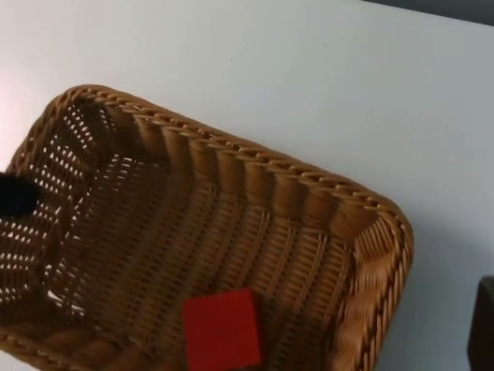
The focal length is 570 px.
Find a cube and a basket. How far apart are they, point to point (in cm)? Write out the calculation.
Cube: at (223, 332), depth ≈ 42.9 cm
Basket: at (280, 194), depth ≈ 44.6 cm
Offset across the image ≈ 11.0 cm
Depth offset = 44.6 − 42.9 = 1.7 cm
Straight-line distance = √(offset across the image² + depth offset²) = √(11.0² + 1.7²) = 11.1 cm
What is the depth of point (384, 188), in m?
0.48
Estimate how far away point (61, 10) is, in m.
0.59
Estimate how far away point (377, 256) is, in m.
0.41
